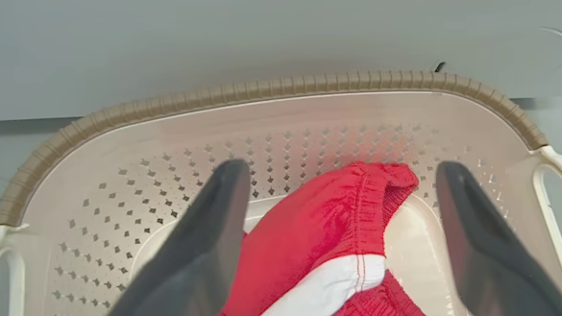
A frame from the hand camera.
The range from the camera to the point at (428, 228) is 33.2 centimetres.
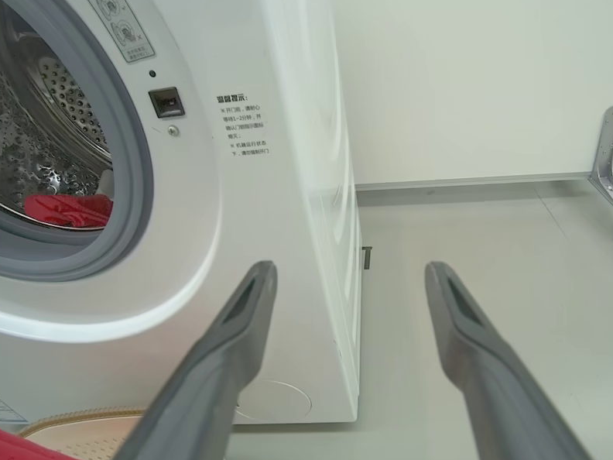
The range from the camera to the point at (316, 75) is 35.2 centimetres.
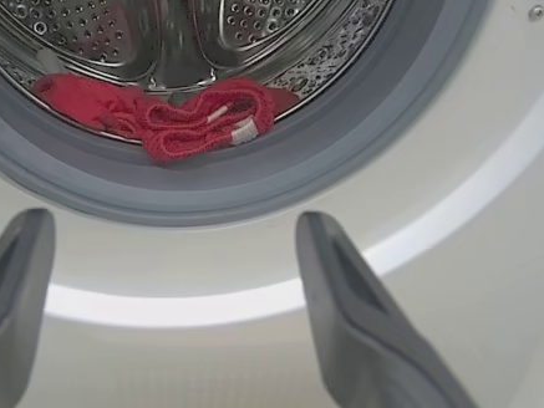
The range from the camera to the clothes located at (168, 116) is 41.2 centimetres.
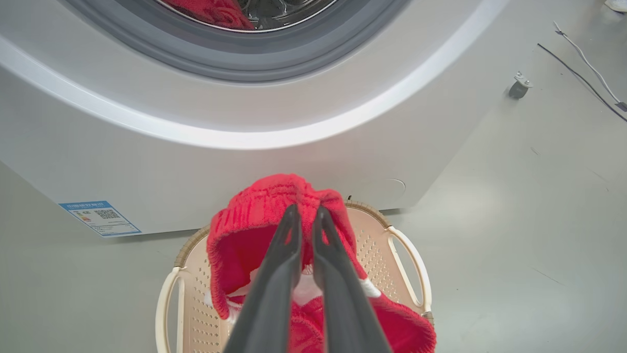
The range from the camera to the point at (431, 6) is 20.1 centimetres.
